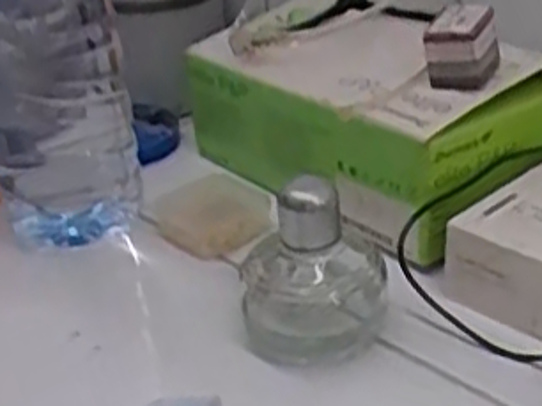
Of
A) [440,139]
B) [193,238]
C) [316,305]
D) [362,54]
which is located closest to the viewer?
[316,305]

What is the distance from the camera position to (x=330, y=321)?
498mm

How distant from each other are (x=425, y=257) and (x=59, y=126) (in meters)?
0.226

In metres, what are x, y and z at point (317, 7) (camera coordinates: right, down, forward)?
(0.033, -0.135, 0.725)

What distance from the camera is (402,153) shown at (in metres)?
0.560

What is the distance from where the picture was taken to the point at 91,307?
0.641 m

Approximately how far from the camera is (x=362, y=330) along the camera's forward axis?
1.707ft

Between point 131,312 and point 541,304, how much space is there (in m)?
0.265

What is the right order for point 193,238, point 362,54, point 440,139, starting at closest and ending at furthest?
point 440,139 → point 193,238 → point 362,54

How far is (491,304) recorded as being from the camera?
527 millimetres

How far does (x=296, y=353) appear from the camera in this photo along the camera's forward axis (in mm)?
519

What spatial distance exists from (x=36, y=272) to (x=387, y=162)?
8.87 inches

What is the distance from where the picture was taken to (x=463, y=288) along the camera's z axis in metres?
0.543

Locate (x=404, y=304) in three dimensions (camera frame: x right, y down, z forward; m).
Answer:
(0.071, 0.053, 0.538)

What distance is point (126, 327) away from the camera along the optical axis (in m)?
0.651

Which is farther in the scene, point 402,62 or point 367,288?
point 402,62

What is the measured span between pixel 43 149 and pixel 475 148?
9.93 inches

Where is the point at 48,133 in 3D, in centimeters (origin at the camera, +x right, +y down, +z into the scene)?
(-12.8, -4.0, 60.9)

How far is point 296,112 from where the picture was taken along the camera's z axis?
1.986ft

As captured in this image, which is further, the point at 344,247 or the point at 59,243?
the point at 59,243

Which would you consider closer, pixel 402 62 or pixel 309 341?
pixel 309 341

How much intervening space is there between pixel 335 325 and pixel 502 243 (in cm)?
9.2

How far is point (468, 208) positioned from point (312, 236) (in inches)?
3.67
